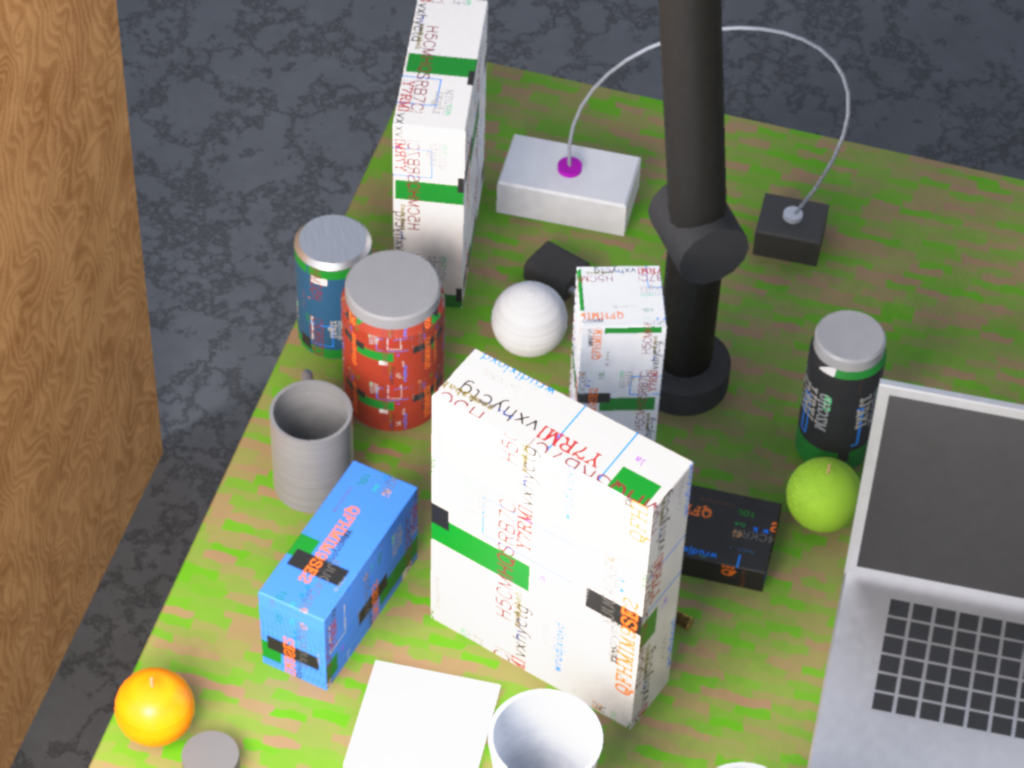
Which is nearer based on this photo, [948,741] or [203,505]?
[948,741]

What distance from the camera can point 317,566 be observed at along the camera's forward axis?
7.474 ft

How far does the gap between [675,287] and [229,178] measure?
1428 millimetres

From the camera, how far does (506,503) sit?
219.1 centimetres

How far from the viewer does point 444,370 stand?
8.335ft

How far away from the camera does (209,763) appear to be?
224.9 cm

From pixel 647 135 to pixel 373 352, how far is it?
0.46m

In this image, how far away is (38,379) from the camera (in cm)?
294.0

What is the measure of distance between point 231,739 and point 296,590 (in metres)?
0.13

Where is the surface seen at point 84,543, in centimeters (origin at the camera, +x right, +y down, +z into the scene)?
(-47.5, 17.7, 322.2)

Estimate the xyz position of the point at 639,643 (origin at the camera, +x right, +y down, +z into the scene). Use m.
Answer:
(0.097, 0.198, 2.210)

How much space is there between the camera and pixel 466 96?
2450 millimetres

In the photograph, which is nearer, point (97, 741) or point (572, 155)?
point (572, 155)

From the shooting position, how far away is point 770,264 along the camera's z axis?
2.63 meters

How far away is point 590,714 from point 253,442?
455mm

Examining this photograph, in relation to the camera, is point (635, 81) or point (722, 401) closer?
point (722, 401)

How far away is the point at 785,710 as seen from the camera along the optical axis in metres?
2.31
